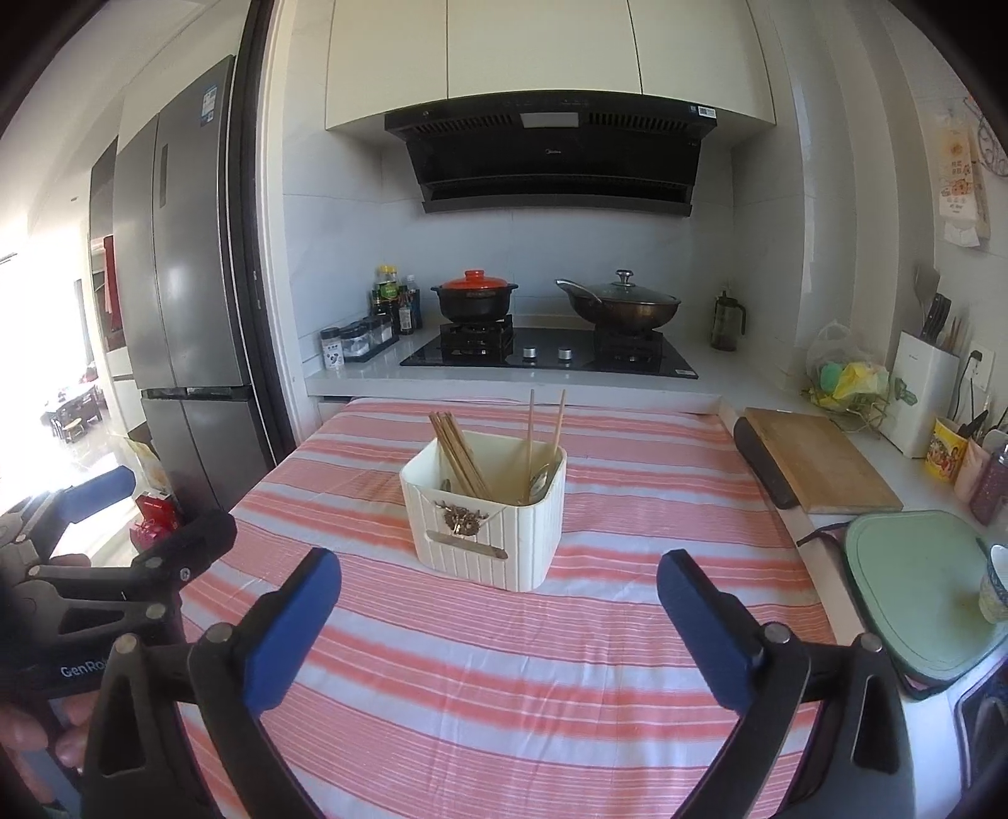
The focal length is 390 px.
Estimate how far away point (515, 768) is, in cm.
22.8
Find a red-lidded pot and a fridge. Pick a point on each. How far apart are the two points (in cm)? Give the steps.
Red-lidded pot: pixel (476, 299), depth ≈ 100.7 cm
Fridge: pixel (183, 302), depth ≈ 84.3 cm
Offset across the image ≈ 90.7 cm
Depth offset = 100.7 - 84.3 = 16.4 cm
Distance = √(offset across the image² + depth offset²) = √(90.7² + 16.4²) = 92.2 cm
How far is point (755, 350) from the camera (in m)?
0.951
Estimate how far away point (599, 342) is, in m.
1.009
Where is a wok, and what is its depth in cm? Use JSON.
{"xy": [621, 309], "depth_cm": 88.6}
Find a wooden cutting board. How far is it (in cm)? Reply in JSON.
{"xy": [819, 466], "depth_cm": 44.5}
